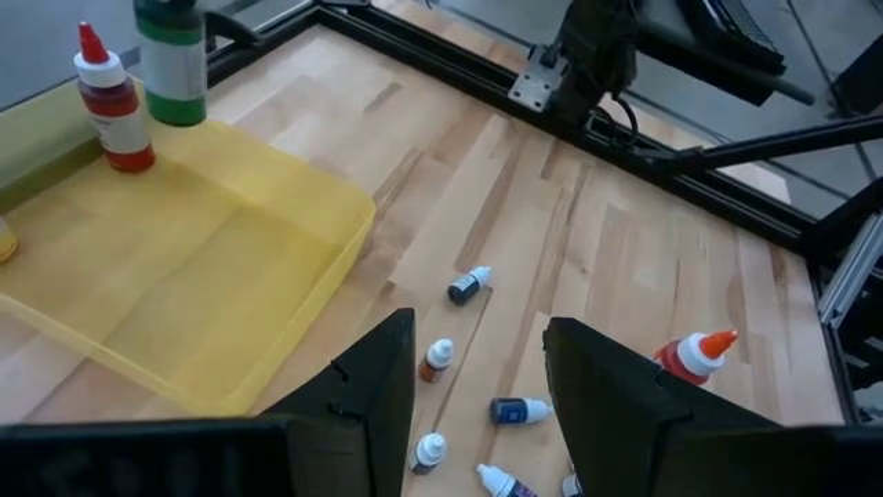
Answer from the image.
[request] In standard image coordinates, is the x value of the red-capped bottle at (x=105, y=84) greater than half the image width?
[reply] No
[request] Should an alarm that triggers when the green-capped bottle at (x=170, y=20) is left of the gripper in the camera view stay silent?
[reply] No
